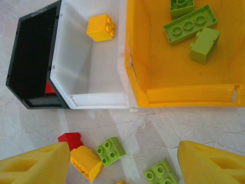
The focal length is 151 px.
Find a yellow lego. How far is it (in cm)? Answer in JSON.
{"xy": [101, 27], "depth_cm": 25.8}
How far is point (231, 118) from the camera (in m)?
0.180
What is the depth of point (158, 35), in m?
0.236
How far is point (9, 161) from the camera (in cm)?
6.7
